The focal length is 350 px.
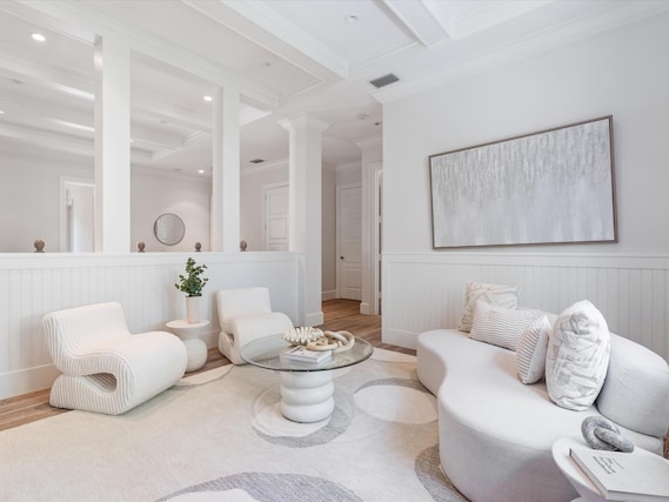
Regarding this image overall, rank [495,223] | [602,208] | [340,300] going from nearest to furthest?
1. [602,208]
2. [495,223]
3. [340,300]

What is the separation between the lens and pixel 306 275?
15.6 feet

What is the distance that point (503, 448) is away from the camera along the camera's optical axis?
53.9 inches

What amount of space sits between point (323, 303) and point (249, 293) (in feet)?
10.2

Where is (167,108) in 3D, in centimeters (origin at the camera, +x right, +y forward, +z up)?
(-226, 462, 192)

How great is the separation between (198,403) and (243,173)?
20.7 feet

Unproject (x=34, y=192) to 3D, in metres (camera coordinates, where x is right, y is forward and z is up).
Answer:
(-5.07, 5.70, 0.99)

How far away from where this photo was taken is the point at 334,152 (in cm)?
635

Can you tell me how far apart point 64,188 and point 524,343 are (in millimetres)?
7300

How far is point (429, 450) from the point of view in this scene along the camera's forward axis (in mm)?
1838

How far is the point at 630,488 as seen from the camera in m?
0.99

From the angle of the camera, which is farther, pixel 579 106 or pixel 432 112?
pixel 432 112

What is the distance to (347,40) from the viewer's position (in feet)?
10.8

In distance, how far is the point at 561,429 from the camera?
139 cm

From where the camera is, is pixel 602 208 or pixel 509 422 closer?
pixel 509 422

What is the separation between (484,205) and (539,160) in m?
0.54

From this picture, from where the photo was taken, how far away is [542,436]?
136cm

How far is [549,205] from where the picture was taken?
9.62 ft

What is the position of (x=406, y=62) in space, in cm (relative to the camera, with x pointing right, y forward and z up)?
(69, 344, 183)

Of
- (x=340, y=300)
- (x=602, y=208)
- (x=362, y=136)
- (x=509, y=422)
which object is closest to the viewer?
(x=509, y=422)

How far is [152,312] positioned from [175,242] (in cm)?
487

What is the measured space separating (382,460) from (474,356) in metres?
0.90

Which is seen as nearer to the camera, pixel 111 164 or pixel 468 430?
pixel 468 430
